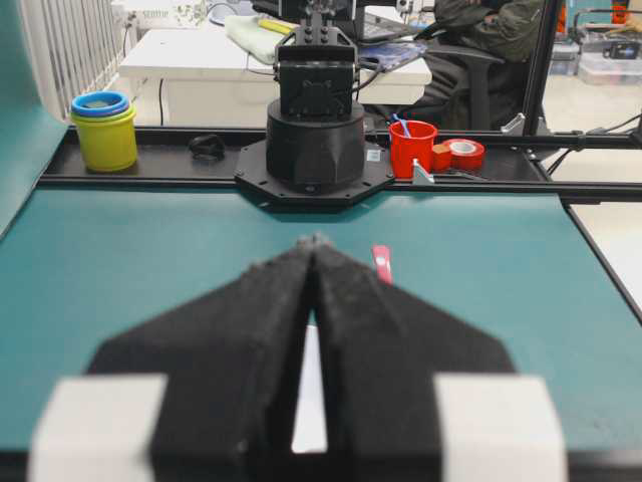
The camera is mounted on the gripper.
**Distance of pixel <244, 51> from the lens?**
1.496 m

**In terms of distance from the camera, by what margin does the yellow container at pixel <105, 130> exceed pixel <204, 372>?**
0.756 m

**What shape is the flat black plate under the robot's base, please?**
The plate is a polygon with angled corners, roughly octagonal.

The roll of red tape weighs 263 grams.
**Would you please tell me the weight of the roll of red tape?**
The roll of red tape weighs 263 grams.

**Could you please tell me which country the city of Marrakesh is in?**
Morocco

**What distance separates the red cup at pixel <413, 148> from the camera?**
0.837 m

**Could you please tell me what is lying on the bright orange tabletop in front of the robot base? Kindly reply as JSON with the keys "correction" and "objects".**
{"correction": "The tabletop is green, not orange.", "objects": ["a small red item", "a flat white item"]}

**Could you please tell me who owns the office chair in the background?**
I can't tell from the photo who owns the chair.

